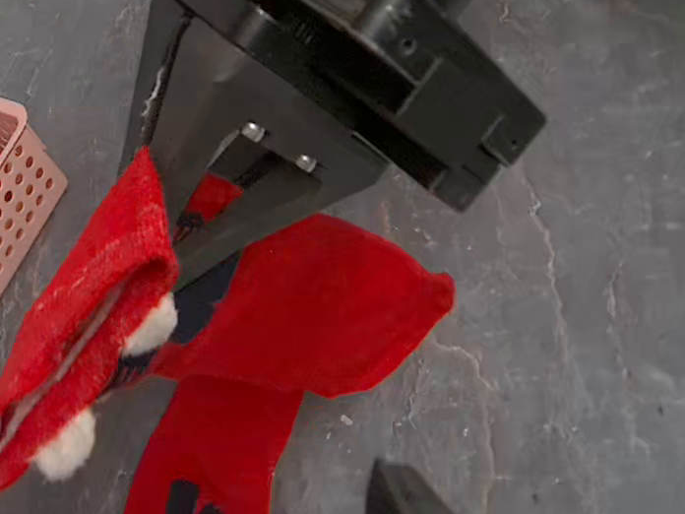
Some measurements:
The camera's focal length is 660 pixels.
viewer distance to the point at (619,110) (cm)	44.8
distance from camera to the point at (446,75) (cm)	14.4
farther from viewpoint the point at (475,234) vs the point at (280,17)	point at (475,234)
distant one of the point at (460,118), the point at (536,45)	point at (536,45)
